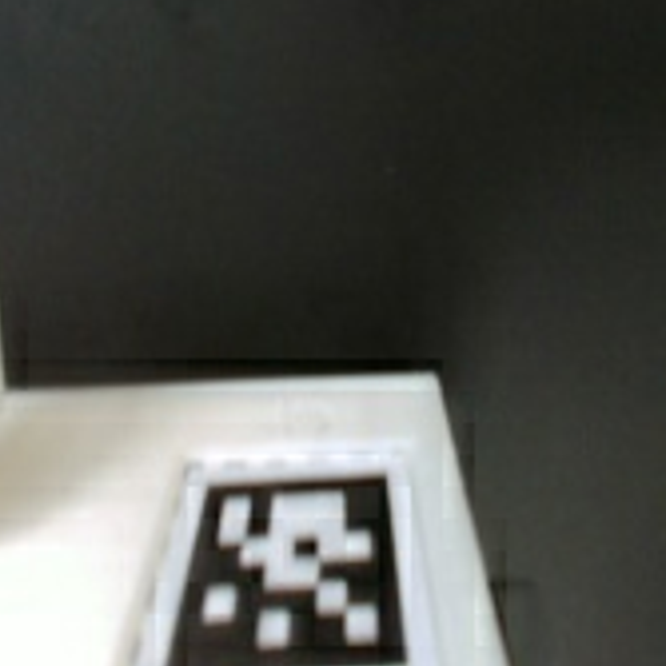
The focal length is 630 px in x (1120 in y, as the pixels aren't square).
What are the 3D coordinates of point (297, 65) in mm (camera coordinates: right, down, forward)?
(-5, -22, 93)

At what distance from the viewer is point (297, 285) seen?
3.89 inches

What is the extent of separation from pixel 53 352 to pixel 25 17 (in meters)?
0.028

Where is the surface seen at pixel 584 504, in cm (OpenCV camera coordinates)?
(4.3, 1.7, 10.8)

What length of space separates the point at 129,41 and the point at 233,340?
0.029 metres

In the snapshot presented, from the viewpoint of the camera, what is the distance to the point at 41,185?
9.4cm

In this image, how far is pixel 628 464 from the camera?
107 millimetres

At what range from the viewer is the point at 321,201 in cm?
9.7

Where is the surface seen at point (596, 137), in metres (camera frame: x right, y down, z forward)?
(0.041, -0.017, 0.097)

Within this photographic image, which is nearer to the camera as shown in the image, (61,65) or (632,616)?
(61,65)

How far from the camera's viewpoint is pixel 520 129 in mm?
96

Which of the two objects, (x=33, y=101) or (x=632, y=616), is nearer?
(x=33, y=101)

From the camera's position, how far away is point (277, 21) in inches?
3.60

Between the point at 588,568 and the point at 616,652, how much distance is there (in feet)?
0.038

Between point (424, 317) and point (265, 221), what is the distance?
1.06 inches

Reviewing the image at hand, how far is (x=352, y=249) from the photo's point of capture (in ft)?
0.322

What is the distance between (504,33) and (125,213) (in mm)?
59

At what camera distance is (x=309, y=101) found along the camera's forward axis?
3.70 inches

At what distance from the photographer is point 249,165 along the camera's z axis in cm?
9.5
